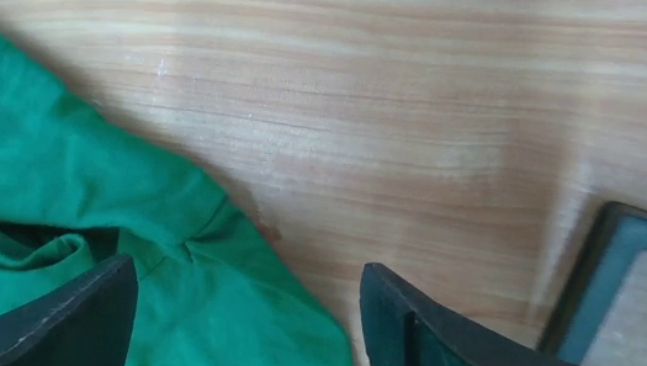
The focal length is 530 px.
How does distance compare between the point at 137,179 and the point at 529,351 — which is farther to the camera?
the point at 137,179

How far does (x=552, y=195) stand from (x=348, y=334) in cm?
7.4

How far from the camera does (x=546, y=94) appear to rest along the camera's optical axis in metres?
0.149

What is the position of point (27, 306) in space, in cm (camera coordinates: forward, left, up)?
(9.9, 5.9, -2.5)

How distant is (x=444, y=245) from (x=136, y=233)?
0.094 m

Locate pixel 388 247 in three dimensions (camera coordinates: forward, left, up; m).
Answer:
(0.165, -0.019, -0.020)

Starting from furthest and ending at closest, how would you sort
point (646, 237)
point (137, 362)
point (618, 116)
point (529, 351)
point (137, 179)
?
point (137, 362) → point (137, 179) → point (618, 116) → point (646, 237) → point (529, 351)

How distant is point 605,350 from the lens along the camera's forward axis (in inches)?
5.86

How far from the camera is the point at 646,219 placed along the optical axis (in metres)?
0.125

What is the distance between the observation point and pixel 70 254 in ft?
0.531

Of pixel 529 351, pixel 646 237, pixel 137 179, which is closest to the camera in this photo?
pixel 529 351

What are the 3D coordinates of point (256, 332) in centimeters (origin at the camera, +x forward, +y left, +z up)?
(17.6, 2.3, -5.1)

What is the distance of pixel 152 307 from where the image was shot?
180mm

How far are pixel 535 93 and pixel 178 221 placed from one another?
10.8 centimetres

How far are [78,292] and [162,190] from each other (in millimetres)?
63

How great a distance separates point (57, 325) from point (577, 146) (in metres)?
0.133

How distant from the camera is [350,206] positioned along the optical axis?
16.7 cm

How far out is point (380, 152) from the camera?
0.163 metres

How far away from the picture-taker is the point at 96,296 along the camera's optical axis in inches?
4.32

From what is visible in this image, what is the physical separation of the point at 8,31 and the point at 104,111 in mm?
57

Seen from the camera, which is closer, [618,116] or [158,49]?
[618,116]

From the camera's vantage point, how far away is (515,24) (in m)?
0.149

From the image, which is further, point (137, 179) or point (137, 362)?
point (137, 362)
